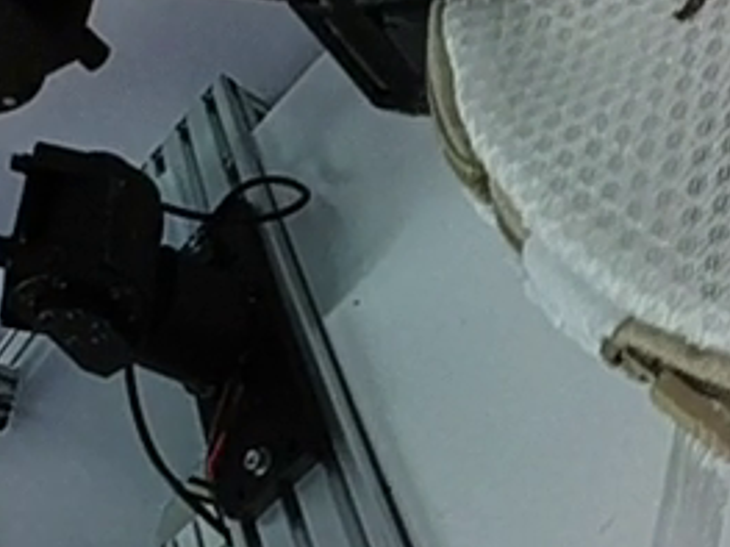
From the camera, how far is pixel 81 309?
409mm

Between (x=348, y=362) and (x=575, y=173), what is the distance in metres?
0.327

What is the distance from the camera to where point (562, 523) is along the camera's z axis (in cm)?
34.6

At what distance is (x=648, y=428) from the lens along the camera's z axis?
1.104ft

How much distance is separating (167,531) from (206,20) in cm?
31.4

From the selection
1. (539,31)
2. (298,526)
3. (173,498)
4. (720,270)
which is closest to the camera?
(720,270)

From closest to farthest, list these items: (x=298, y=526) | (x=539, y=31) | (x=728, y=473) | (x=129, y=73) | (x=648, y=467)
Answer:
1. (x=539, y=31)
2. (x=728, y=473)
3. (x=648, y=467)
4. (x=298, y=526)
5. (x=129, y=73)

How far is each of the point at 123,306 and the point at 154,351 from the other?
0.150ft

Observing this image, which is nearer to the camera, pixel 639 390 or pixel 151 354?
pixel 639 390

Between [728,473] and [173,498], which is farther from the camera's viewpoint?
[173,498]

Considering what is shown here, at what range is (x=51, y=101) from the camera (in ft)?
1.973

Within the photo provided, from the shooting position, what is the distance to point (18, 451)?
26.96 inches

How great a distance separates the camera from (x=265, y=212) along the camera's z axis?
55.0cm

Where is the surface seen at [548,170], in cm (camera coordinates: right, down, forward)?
(3.0, -1.7, 15.3)

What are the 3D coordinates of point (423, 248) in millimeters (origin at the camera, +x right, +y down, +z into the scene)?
(28, -12, 462)

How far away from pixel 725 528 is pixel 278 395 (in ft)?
0.768

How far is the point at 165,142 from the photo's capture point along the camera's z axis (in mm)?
645

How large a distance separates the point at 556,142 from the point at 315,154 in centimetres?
41.6

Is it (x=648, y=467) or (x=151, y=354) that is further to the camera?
(x=151, y=354)

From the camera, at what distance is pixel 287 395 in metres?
0.461

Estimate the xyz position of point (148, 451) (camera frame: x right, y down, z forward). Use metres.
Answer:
(-0.120, 0.098, 0.513)

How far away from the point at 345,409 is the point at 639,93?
317mm

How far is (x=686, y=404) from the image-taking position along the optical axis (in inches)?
5.45
